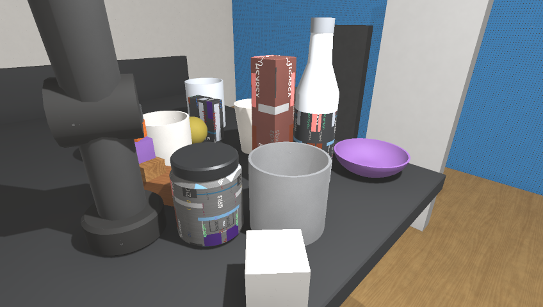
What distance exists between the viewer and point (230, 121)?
0.717 metres

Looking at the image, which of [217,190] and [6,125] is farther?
[6,125]

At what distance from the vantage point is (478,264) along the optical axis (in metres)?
1.467

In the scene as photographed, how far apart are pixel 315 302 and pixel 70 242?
0.271 m

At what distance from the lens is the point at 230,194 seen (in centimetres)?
29.3

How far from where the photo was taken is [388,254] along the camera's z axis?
1.522 metres

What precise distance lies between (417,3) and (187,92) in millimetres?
1303

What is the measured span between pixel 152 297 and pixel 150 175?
0.547 feet

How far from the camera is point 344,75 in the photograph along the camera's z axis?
230.6 centimetres

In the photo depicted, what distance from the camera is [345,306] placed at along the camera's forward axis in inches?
48.79

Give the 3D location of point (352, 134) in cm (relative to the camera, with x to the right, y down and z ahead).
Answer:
(68.3, -15.9, 240.8)

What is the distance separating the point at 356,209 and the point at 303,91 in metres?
0.171

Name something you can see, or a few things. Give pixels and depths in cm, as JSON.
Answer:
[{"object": "mug", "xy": [289, 192], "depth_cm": 28.3}, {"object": "bowl", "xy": [371, 157], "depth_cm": 51.2}, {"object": "block", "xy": [276, 268], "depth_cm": 22.1}, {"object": "box", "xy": [209, 115], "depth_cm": 56.9}]

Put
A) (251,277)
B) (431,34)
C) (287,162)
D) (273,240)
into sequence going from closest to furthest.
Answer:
(251,277) → (273,240) → (287,162) → (431,34)

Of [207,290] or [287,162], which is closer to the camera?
[207,290]

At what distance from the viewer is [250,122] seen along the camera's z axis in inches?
19.74

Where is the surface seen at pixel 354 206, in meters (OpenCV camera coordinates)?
(0.112, 0.071, 0.386)

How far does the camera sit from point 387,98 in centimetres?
160.9
